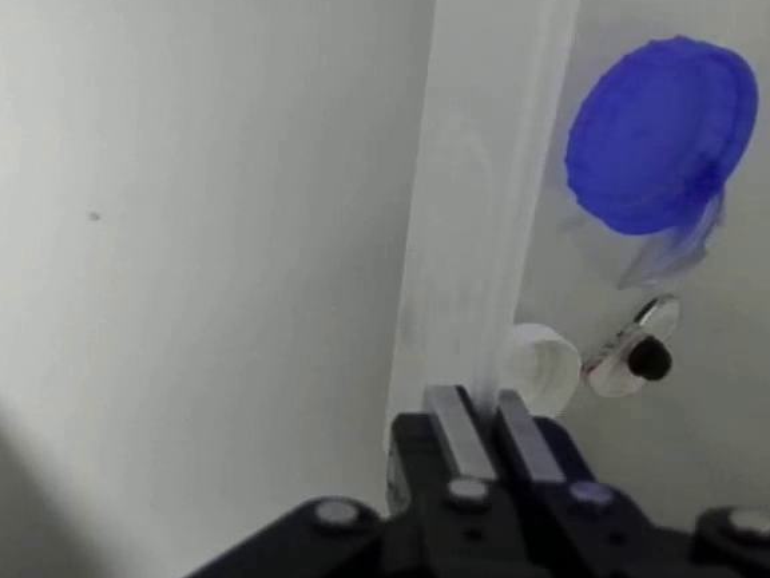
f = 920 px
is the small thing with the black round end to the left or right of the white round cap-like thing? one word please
right
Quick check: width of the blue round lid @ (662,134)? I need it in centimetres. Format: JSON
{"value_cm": 4.2}
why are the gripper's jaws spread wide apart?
they aren't spread wide, the jaws are nearly closed together.
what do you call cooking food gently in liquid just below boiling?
simmering
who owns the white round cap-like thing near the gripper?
i can't tell who owns it from the photo.
